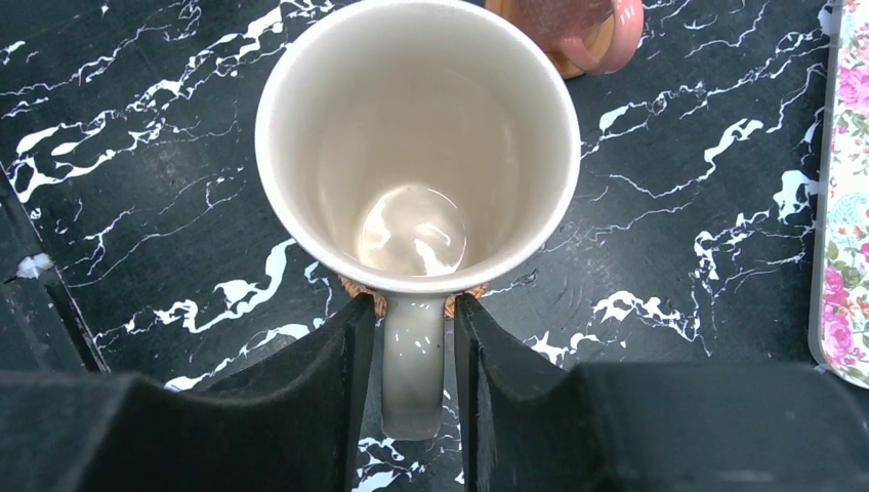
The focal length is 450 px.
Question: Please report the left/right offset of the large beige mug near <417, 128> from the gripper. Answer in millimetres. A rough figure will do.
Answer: Right: 2 mm.

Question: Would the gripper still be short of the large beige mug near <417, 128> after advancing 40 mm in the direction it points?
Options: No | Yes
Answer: Yes

